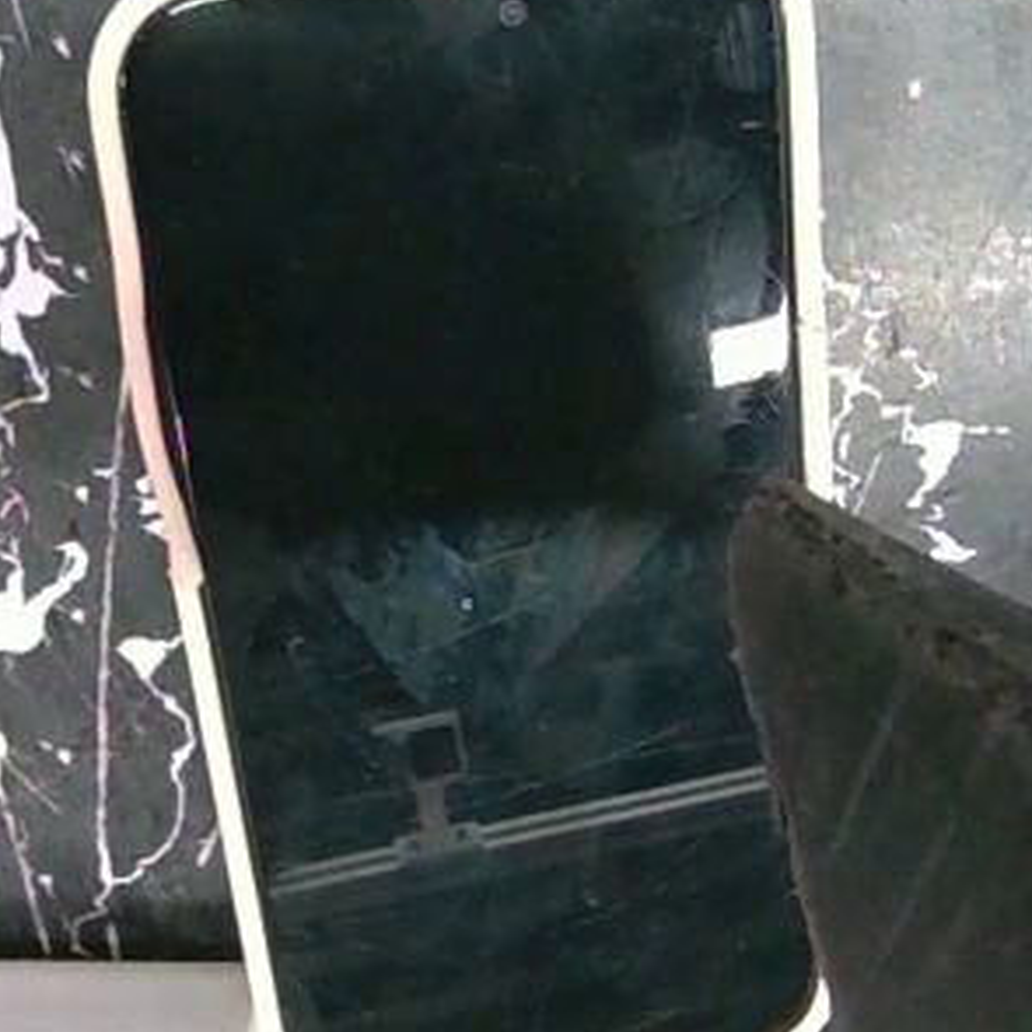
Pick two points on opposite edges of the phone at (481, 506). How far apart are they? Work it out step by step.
Actual span ≈ 7.5 cm
Edge pixels: (170, 545), (819, 464)
Span in the image = √((819 - 170)² + (545 - 464)²) = 654 px
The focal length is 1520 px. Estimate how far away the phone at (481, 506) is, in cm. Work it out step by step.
Depth = focal length · actual span / span in the image = 1520 · 7.5 / 654 = 17.4 cm
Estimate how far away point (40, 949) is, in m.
0.221
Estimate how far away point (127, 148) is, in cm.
16.0
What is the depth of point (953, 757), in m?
0.098
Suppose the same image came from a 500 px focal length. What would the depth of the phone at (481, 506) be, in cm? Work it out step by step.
Depth = focal length · actual span / span in the image = 500 · 7.5 / 654 = 5.7 cm
